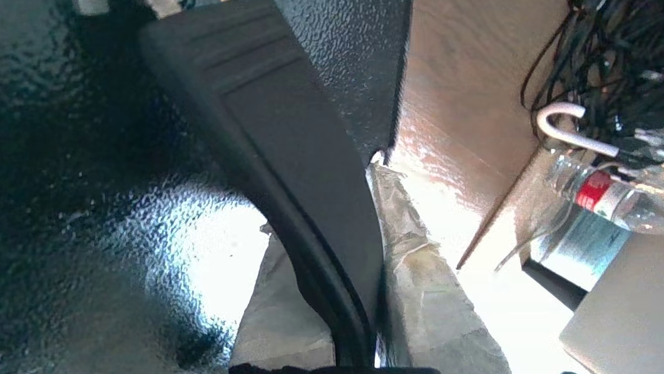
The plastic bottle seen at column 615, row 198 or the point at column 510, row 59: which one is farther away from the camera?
The plastic bottle seen at column 615, row 198
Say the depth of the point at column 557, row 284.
Approximately 35.2 in
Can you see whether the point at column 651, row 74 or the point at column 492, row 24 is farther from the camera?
The point at column 651, row 74
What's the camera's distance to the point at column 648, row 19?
Approximately 22.2 in
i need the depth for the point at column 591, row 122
Approximately 24.6 in
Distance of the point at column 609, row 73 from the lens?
Approximately 23.5 in
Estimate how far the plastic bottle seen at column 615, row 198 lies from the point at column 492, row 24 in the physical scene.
Approximately 14.4 in
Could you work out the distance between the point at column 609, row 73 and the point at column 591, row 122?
Approximately 2.8 in
